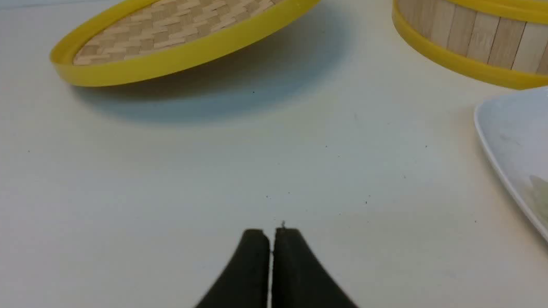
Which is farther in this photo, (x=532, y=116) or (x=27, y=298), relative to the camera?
(x=532, y=116)

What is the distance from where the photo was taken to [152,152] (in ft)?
1.144

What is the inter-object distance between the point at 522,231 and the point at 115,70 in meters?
0.283

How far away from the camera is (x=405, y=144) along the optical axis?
34.2 centimetres

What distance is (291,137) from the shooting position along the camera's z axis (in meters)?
0.354

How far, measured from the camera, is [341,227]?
0.291 metres

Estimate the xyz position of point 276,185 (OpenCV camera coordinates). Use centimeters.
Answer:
(0.2, 2.2, 31.9)

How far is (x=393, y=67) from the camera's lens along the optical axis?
1.366 feet

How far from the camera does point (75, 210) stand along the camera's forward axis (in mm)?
310

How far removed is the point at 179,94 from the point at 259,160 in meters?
0.111

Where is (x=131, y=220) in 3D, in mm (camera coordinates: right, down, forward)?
(-92, 43, 302)

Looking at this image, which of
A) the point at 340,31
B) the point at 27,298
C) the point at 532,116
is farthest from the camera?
the point at 340,31

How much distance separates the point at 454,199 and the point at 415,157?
1.65 inches

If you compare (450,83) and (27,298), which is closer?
(27,298)

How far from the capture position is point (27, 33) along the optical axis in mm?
498

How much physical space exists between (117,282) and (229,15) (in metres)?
0.279

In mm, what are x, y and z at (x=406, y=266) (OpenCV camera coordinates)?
(75, 64, 269)

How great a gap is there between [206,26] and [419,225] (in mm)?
277

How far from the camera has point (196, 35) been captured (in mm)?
438

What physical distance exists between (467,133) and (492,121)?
1.8 centimetres

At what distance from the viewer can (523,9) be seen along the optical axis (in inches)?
13.40

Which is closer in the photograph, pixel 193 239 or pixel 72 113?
pixel 193 239

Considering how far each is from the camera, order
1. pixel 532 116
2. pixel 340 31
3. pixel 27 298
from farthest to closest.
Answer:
pixel 340 31 → pixel 532 116 → pixel 27 298
